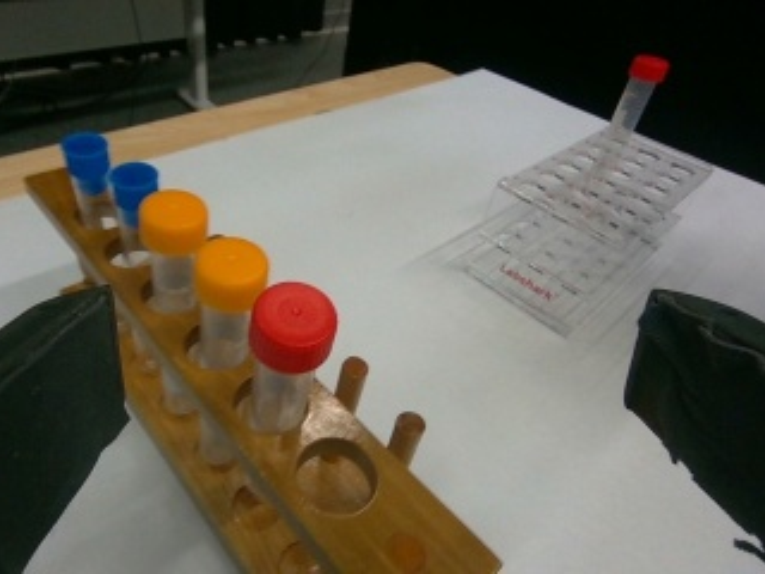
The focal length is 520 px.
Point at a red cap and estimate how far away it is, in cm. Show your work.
Location: (295, 321)
Opposite edges: (292, 283), (292, 371)
Size in pixels = 371 − 283 = 88 px
Real size ≈ 2.1 cm
Distance from the camera = focal length × real size ÷ size in pixels = 520 × 2.1 ÷ 88 = 12.4 cm
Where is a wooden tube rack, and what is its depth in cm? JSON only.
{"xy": [340, 481], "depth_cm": 15.5}
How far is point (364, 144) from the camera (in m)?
0.483
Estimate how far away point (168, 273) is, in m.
0.170
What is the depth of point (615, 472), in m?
0.253
